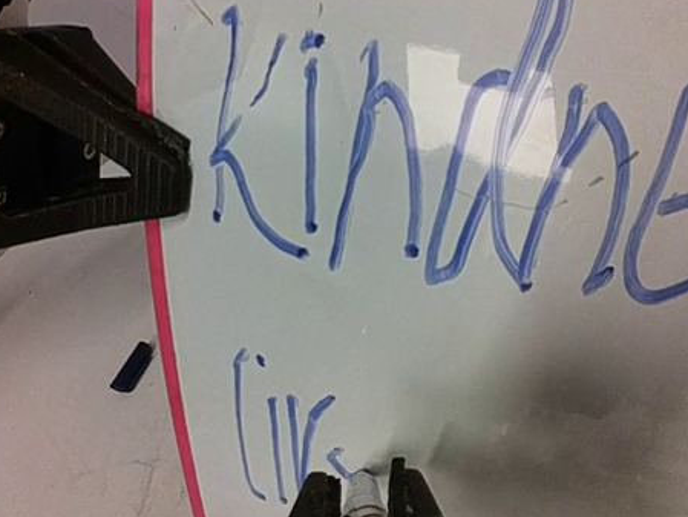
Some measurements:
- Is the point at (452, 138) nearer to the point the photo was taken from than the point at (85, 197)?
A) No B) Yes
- B
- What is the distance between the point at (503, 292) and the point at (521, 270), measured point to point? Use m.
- 0.006 metres
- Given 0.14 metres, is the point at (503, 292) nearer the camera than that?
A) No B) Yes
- B
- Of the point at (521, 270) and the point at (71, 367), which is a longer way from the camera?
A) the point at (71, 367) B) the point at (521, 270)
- A
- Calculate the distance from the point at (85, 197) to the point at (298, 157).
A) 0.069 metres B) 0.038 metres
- A
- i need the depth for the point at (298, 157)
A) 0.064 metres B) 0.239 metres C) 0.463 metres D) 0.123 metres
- D
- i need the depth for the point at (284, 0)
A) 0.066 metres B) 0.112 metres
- B
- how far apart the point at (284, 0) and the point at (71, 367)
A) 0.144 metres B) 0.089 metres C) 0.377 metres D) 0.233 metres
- C
